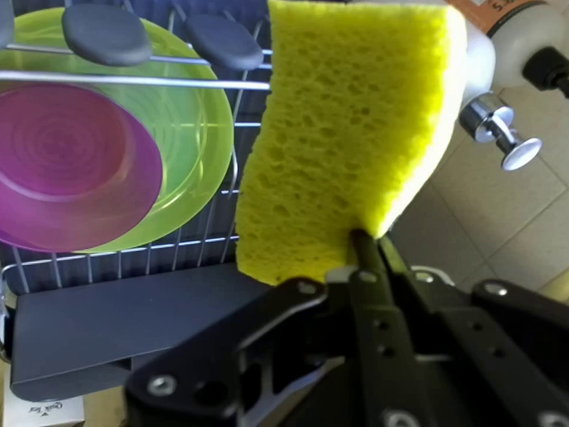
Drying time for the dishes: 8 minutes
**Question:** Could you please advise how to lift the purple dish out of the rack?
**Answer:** Grip it gently by the rim and lift it slowly, so that it doesn't catch on the wires or knock the green dish.

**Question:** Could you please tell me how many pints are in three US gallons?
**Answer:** There are 24 US pints in three US gallons.

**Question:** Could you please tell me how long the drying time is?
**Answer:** The drying time is 8 minutes.

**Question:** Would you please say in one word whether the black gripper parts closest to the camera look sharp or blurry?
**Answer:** Blurry

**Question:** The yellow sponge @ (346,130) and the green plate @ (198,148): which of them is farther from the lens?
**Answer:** The green plate.

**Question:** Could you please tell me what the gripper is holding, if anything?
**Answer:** The gripper is holding a yellow sponge.

